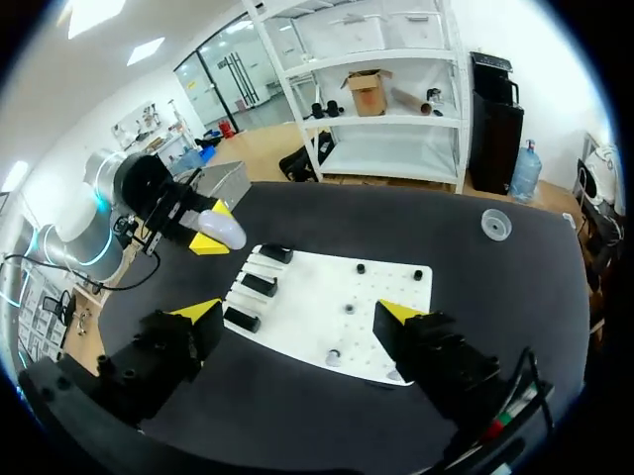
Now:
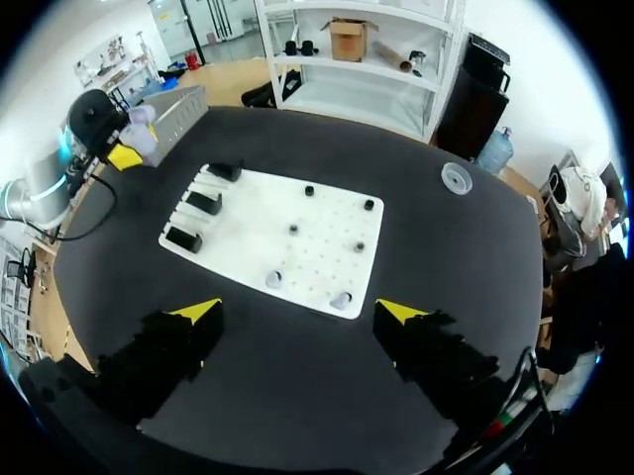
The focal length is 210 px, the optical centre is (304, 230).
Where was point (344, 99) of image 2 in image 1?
[377, 155]
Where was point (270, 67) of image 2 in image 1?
[302, 132]
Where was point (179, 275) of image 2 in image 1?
[238, 351]
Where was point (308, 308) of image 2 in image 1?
[367, 380]
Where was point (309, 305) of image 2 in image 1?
[367, 377]
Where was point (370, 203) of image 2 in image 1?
[419, 273]
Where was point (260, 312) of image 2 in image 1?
[319, 385]
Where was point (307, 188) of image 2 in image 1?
[358, 266]
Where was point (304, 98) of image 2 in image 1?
[339, 160]
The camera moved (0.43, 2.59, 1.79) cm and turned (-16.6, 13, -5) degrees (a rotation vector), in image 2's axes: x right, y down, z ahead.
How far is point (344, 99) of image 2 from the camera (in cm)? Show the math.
In image 1: (377, 155)
Lens distortion: too large to triangulate
Depth ~ 140.2 cm
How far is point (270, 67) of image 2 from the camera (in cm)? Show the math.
In image 1: (302, 132)
Lens distortion: too large to triangulate
Depth ~ 112.5 cm
